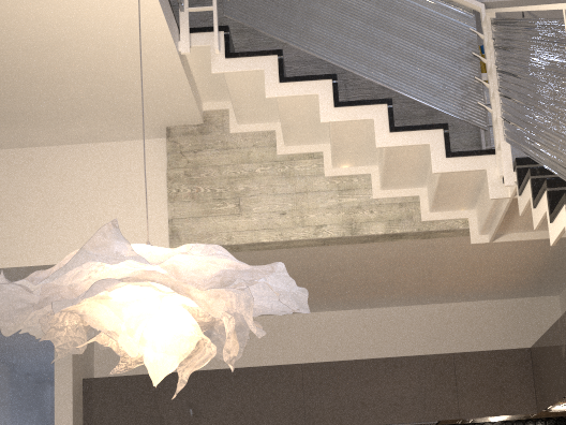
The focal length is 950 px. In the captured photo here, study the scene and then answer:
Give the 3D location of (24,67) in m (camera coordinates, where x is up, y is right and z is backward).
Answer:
(0.79, -1.43, -5.48)

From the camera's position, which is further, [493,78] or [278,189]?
[278,189]

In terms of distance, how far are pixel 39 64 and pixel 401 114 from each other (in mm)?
2245

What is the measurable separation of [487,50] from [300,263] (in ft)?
6.55

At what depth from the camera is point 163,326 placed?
339 cm

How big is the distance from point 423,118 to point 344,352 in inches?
95.2

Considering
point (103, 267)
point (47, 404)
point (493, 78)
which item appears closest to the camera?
point (103, 267)

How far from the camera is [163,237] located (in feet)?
20.5

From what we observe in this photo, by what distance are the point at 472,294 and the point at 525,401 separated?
38.4 inches

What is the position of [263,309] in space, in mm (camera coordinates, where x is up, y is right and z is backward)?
(-372, -76, -3630)

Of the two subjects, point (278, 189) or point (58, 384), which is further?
point (58, 384)

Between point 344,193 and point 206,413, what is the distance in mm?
2357

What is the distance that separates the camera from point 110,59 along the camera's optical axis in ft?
17.8

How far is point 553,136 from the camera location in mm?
3830

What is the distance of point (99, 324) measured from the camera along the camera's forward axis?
3.23m

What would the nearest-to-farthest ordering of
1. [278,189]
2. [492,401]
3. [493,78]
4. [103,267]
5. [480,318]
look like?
[103,267], [493,78], [278,189], [492,401], [480,318]

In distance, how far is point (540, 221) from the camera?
4.41 meters

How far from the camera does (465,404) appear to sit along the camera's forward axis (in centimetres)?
724

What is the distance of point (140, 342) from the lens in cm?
327

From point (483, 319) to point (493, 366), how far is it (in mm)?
580

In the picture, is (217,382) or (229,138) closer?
(229,138)

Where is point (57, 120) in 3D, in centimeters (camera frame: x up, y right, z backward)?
(56, -141, -614)

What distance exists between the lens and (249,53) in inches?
215
